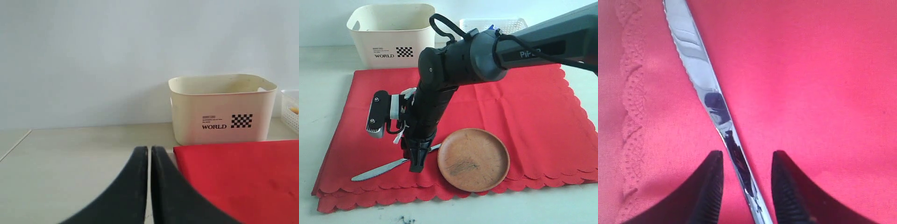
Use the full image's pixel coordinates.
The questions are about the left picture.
> From the jaws, how far left or right is the cream bin at pixel x=222, y=109? (Unit: meters)
Approximately 0.167 meters to the right.
